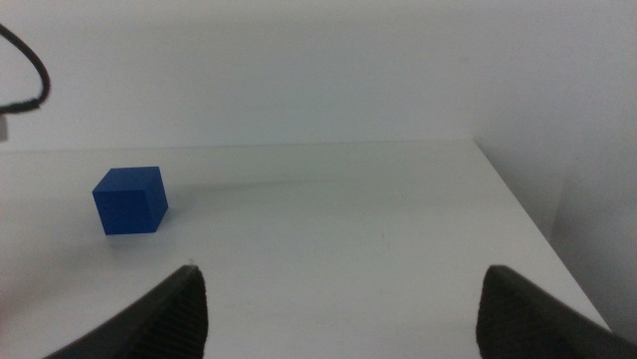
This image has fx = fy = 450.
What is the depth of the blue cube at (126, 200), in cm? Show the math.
Actual size ≈ 6.7 cm
Endpoints: (96, 202), (166, 198)
Size in pixels = √((166 − 96)² + (202 − 198)²) = 70 px
Distance from the camera = focal length × actual size ÷ size in pixels = 450 × 6.7 ÷ 70 = 43.1 cm
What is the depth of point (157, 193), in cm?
46.7
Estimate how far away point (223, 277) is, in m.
0.392
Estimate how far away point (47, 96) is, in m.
0.616
